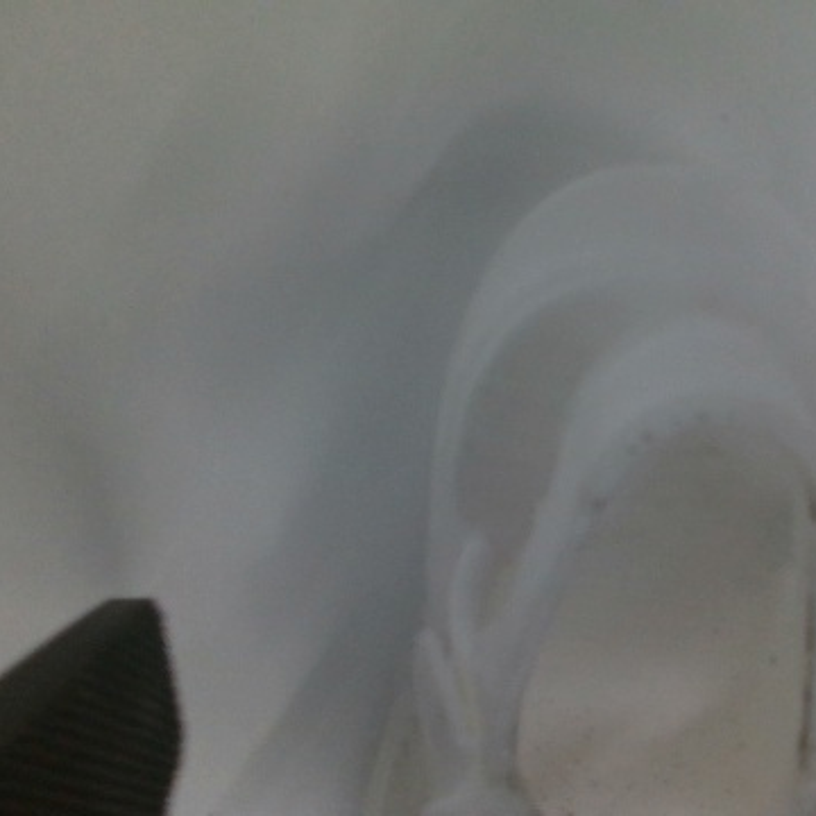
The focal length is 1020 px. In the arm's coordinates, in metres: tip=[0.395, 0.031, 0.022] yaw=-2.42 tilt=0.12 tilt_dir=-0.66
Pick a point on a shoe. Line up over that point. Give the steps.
Shoe: pixel (651, 570)
Spot straight below the gripper: (544, 600)
Error right in the picture ≈ 0.014 m
Error up in the picture ≈ 0.004 m
Picture right, in the arm's axes = (cos(yaw), sin(yaw)) = (cos(-2.42), sin(-2.42)) = (-0.751, -0.661)
Picture up, in the arm's axes = (-sin(yaw), cos(yaw)) = (0.661, -0.751)
Move = error right × picture right + error up × picture up = 0.014 × (-0.751, -0.661) + 0.004 × (0.661, -0.751) = (-0.008, -0.012) m
Target = tip + move = (0.395, 0.031) + (-0.008, -0.012) = (0.387, 0.019) m
Distance to move = √((-0.008)² + (-0.012)²) = 0.014 m
Lined up already (within 0.02 m)? 0.014 < 0.02, so yes
